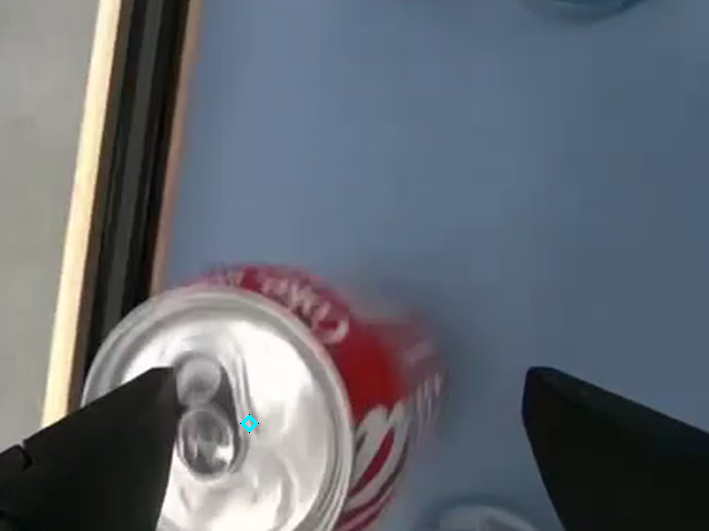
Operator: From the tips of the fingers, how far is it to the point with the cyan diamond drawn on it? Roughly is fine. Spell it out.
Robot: two centimetres
